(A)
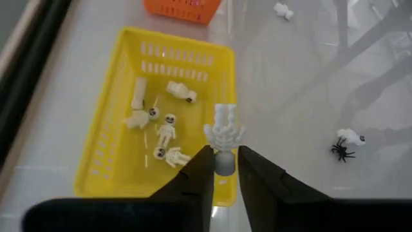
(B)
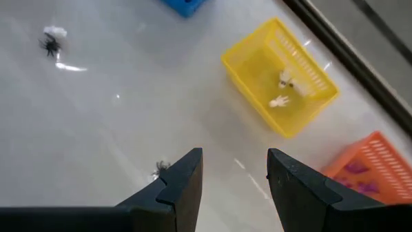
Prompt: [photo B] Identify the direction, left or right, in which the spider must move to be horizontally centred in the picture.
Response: Right.

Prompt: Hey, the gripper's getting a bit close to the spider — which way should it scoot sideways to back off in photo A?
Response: Left.

